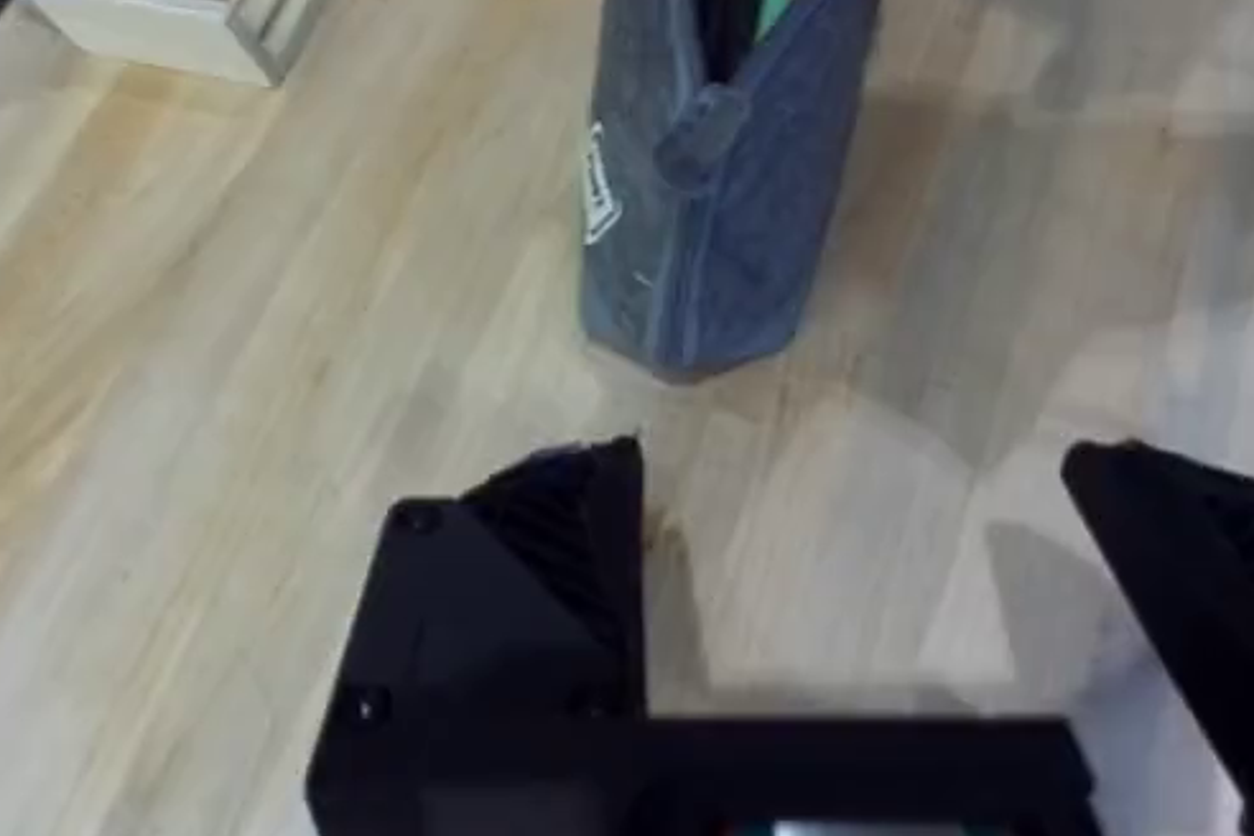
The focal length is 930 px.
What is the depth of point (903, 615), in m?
0.289
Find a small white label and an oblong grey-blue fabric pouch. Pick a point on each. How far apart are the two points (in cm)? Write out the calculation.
Small white label: pixel (605, 207), depth ~ 30.4 cm
Oblong grey-blue fabric pouch: pixel (717, 154), depth ~ 25.9 cm
Gap across the image ~ 3.4 cm
Depth gap = 30.4 - 25.9 = 4.5 cm
Distance = sqrt(gap across the image**2 + depth gap**2) = sqrt(3.4**2 + 4.5**2) = 5.6 cm
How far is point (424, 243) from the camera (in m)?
0.369
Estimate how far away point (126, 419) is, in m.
0.361
